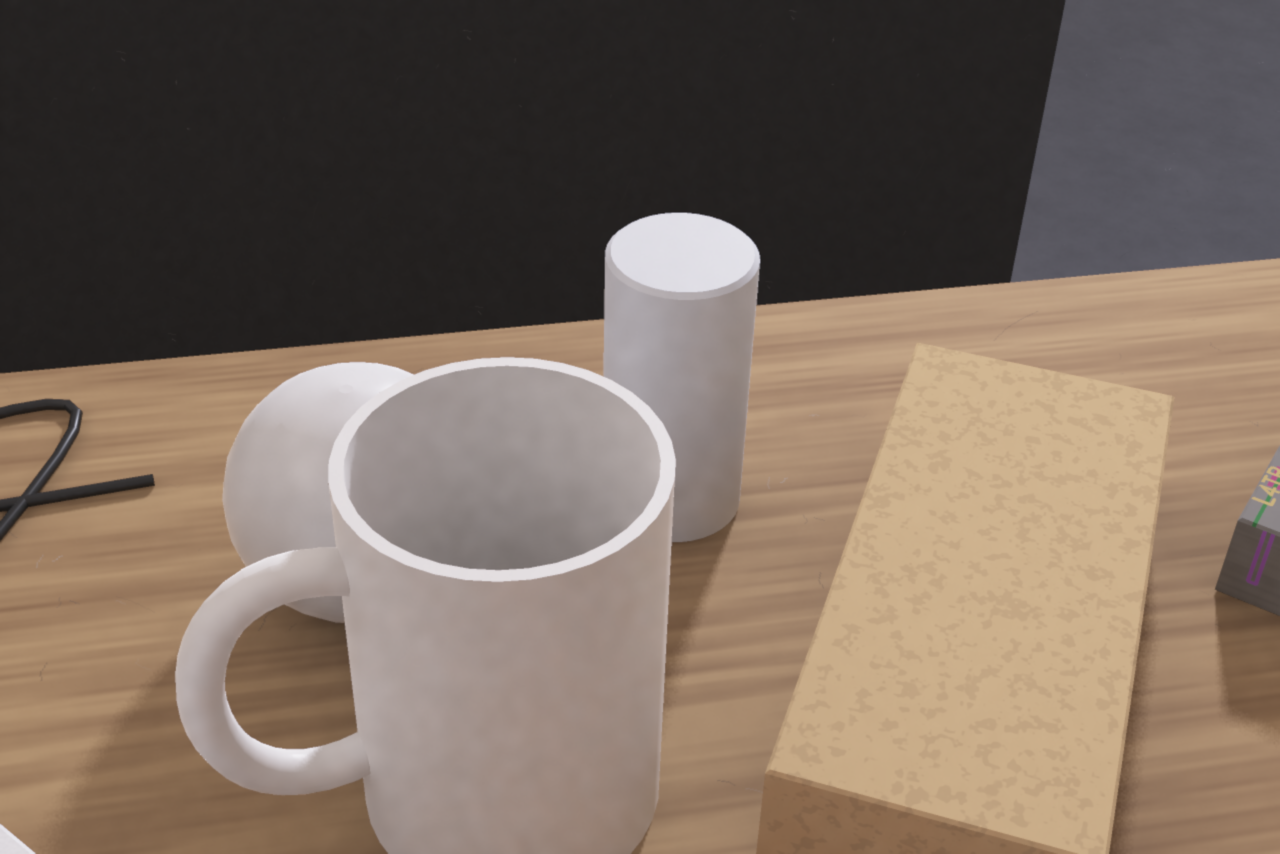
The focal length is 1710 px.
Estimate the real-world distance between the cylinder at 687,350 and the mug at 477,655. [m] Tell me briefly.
Estimated: 0.127 meters.
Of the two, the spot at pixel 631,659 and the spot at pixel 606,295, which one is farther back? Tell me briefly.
Probably the spot at pixel 606,295.
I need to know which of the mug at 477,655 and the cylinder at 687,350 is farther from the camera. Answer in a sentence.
The cylinder lies farther out.
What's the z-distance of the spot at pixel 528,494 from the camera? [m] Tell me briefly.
Estimated at 0.393 meters.
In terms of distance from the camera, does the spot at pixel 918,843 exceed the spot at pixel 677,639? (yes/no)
no
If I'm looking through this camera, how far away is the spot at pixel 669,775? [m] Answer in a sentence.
I'd say 0.410 meters.
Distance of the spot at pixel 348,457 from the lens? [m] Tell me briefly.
Close to 0.348 meters.
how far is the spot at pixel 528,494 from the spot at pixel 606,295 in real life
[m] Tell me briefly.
Estimated: 0.070 meters.
